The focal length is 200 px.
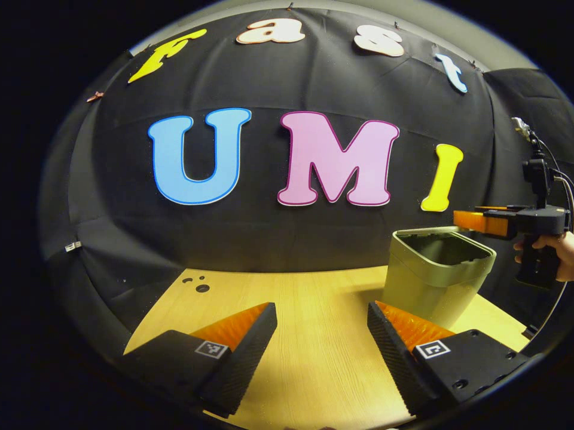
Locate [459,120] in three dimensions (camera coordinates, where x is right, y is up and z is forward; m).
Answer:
(0.637, 0.439, 0.416)

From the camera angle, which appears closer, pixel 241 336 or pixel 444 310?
pixel 241 336

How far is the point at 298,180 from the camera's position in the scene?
0.533 metres

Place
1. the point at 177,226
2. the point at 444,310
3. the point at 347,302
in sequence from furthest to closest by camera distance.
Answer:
the point at 177,226 → the point at 347,302 → the point at 444,310

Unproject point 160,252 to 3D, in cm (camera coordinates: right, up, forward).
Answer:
(-52.3, -16.4, 64.0)

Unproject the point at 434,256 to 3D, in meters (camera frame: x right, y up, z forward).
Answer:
(0.414, -0.134, 0.411)

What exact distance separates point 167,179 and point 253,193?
11.39 inches

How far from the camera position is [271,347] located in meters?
0.355

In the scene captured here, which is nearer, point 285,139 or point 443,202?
point 285,139

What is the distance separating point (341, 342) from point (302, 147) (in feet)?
1.928

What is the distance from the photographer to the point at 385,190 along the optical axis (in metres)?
0.547

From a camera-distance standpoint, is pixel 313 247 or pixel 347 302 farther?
pixel 313 247

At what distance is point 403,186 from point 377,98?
13.76 inches

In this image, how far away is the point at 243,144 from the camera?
48.6cm

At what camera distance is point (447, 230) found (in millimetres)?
379

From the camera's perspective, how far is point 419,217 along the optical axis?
590 mm

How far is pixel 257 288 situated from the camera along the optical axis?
619 mm

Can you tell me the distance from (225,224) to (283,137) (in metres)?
0.344

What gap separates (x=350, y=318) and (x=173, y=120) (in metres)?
0.827

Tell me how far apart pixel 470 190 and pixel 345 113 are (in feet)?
2.233

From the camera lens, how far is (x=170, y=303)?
19.48 inches

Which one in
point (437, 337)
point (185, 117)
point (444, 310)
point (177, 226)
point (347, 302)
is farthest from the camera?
point (177, 226)

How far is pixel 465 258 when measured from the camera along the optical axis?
30.5cm
